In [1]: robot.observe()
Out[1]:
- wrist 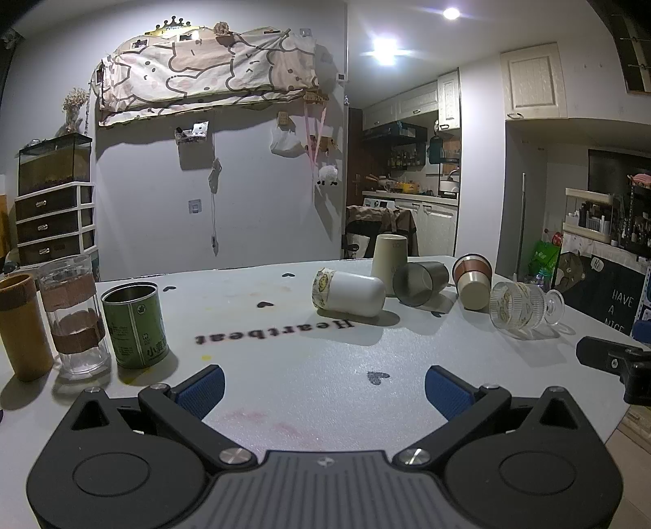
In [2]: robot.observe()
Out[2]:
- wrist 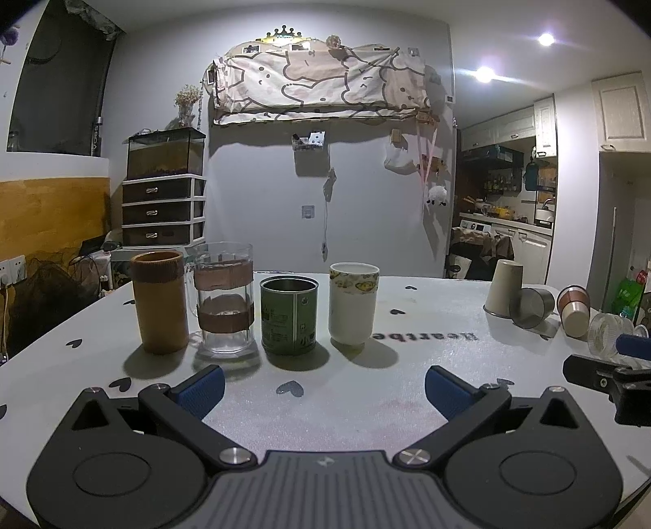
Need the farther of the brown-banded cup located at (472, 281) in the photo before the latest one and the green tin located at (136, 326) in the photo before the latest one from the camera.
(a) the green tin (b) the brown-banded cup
b

